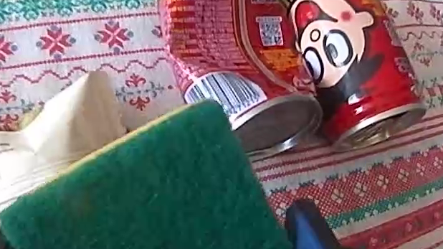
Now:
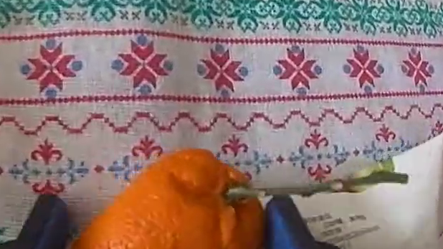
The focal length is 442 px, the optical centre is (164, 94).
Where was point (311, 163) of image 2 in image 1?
[1, 113]
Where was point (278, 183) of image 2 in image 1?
out of view
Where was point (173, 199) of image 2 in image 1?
out of view
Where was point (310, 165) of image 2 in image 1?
out of view
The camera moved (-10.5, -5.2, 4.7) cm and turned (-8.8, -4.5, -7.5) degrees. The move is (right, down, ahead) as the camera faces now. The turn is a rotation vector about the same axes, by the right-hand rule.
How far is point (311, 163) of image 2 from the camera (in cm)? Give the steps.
Same point in image 1: (1, 113)
Lens distortion: too large to triangulate
Depth by eye ~ 14.2 cm
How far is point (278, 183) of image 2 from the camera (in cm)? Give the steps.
Same point in image 1: out of view, so can't triangulate
Depth by eye ~ 13.8 cm
